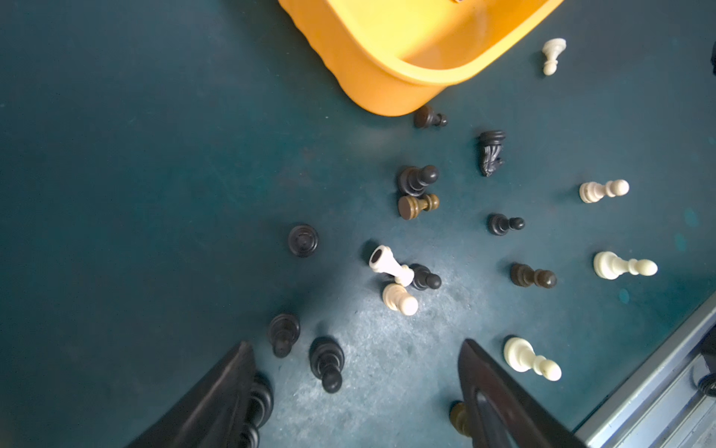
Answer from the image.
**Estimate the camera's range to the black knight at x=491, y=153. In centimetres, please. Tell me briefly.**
It's 18.6 centimetres away.

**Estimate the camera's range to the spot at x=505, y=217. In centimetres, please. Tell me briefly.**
It's 18.4 centimetres away.

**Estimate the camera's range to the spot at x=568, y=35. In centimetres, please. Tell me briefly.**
It's 22.3 centimetres away.

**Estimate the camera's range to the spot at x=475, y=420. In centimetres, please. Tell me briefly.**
It's 8.4 centimetres away.

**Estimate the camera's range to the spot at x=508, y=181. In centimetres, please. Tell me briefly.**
It's 19.6 centimetres away.

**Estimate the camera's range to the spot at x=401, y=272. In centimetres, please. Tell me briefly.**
It's 16.1 centimetres away.

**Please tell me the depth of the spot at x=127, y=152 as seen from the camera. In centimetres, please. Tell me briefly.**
Maybe 14.4 centimetres.

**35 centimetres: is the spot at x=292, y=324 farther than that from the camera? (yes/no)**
No

